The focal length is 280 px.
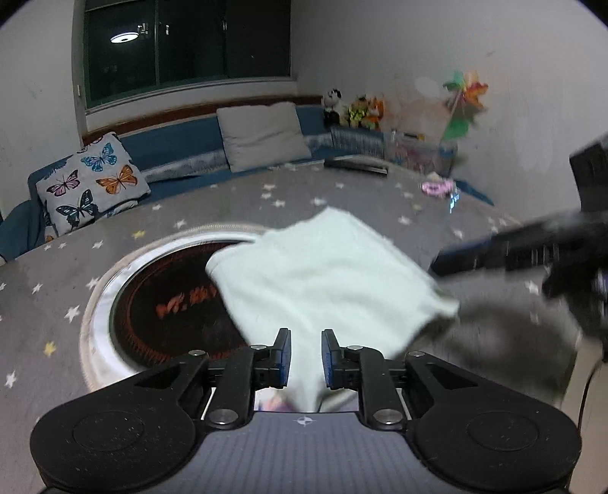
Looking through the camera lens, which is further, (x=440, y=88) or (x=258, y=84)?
(x=258, y=84)

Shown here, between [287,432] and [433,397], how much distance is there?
3.9cm

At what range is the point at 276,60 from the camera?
2.286 m

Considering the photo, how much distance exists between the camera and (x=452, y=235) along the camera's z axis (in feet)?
1.342

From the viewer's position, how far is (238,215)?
1.480ft

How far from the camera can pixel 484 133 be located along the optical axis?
4.081 ft

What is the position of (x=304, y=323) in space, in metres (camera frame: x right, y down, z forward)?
(-0.002, 0.049, 0.238)

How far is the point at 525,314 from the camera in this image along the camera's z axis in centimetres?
26.5

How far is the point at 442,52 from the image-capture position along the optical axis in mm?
1187

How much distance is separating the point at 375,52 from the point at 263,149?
1.119 meters

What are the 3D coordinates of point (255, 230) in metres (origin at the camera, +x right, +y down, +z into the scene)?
(-0.076, -0.054, 0.411)

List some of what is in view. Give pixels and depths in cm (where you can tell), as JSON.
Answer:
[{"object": "plain grey pillow", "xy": [261, 134], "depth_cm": 171.0}, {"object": "colourful pinwheel", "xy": [465, 103], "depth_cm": 118.6}, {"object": "butterfly-print cushion", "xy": [92, 182], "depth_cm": 113.0}, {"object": "pink ring", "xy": [437, 188]}, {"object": "round heater", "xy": [160, 304], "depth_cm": 28.7}, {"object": "worktop", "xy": [341, 190], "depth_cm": 54.8}]

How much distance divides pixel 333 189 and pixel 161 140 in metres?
1.501

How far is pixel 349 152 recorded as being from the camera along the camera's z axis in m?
1.938

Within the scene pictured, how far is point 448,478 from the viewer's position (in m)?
0.038

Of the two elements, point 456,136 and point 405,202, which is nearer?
point 405,202

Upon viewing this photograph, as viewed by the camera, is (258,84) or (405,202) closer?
(405,202)

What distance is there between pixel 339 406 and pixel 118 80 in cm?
271.7
